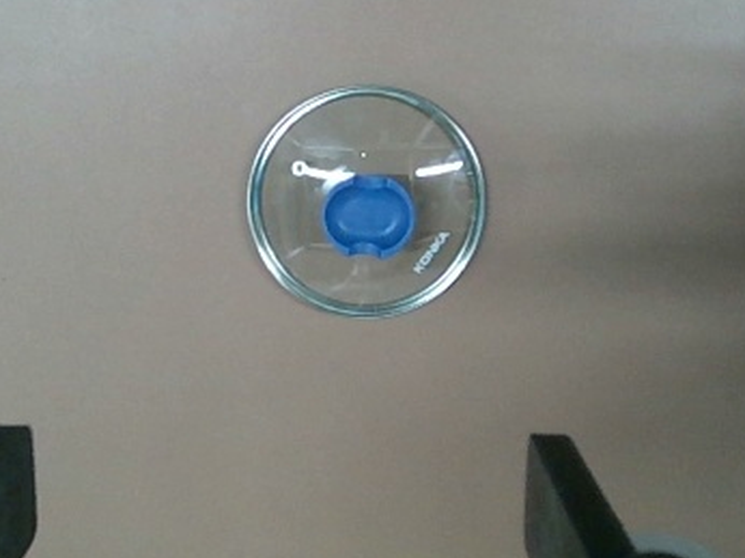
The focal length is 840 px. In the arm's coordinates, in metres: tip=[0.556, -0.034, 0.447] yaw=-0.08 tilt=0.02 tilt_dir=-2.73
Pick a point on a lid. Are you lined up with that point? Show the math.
Lid: pixel (369, 203)
Going straight down, the gripper lands at: (331, 202)
Gap right in the image ≈ 0.025 m
Gap up in the image ≈ 0.000 m
Image right, in the arm's axes = (cos(yaw), sin(yaw)) = (cos(-0.08), sin(-0.08)) = (0.997, -0.080)
Image up, in the arm's axes = (-sin(yaw), cos(yaw)) = (0.080, 0.997)
Move = gap right · image right + gap up · image up = 0.025 · (0.997, -0.080) + 0.000 · (0.080, 0.997) = (0.025, -0.002) m
Target = tip + move = (0.556, -0.034) + (0.025, -0.002) = (0.581, -0.036) m
Length of the move = √(0.025² + (-0.002)²) = 0.025 m
Lined up (within 0.02 m)? 0.025 ≥ 0.02, so no
